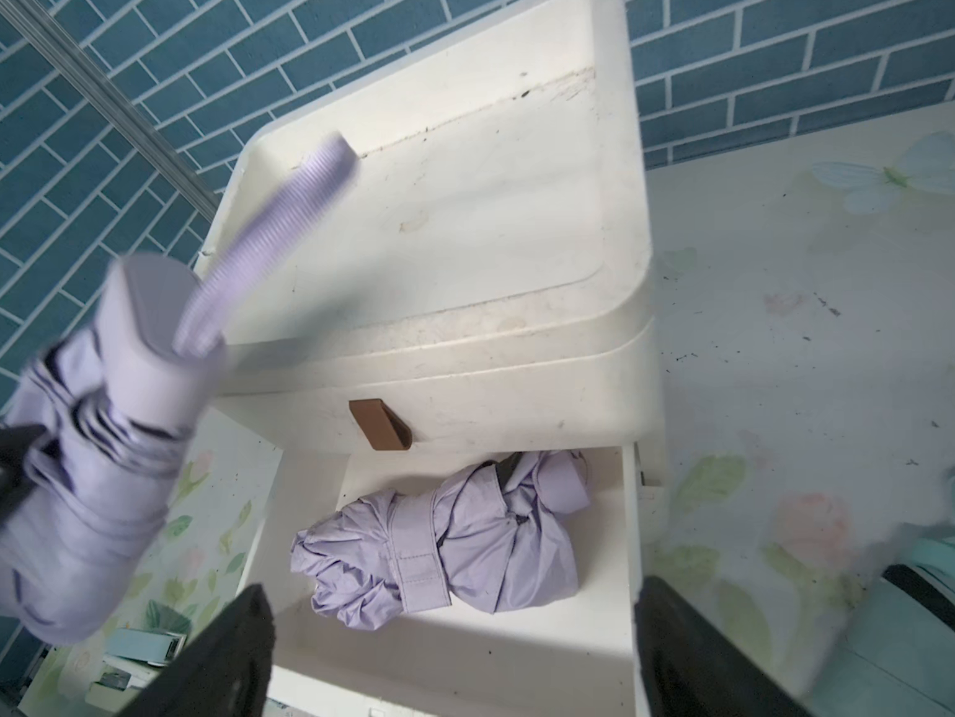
Straight-line range from the fingertips to the bottom drawer seen at x=495, y=666: 197 mm.
